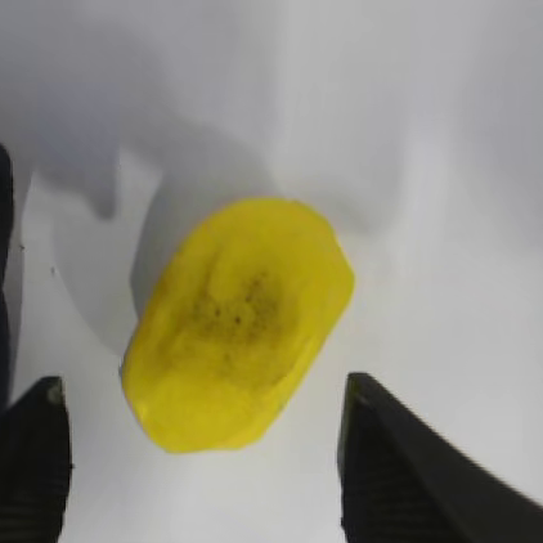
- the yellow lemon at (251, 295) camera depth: 5.5 inches
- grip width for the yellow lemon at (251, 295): 1.6 inches
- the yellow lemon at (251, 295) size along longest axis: 2.6 inches
